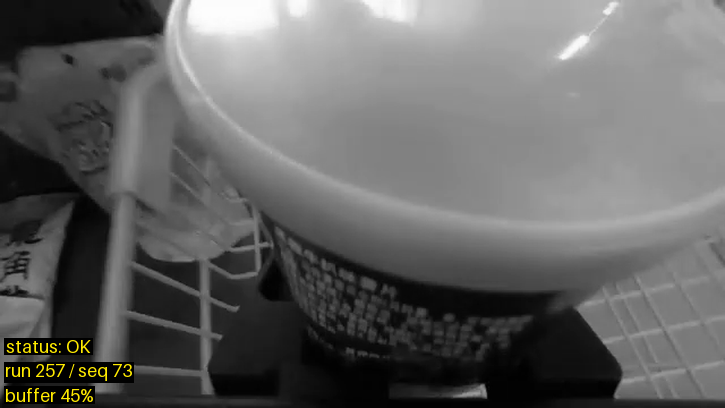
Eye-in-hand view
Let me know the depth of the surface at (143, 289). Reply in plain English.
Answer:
Around 379 mm.
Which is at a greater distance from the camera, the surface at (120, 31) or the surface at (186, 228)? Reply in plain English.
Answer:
The surface at (186, 228) is deeper.
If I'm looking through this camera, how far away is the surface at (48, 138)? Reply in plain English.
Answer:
About 290 mm.
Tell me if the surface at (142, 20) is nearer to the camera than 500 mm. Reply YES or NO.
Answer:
YES
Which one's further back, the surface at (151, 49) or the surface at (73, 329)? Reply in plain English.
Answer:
The surface at (73, 329), it's more distant.
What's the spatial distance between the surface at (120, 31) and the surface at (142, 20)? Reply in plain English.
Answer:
Straight line: 17 mm.
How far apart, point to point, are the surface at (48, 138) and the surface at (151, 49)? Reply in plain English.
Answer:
I get 117 mm.
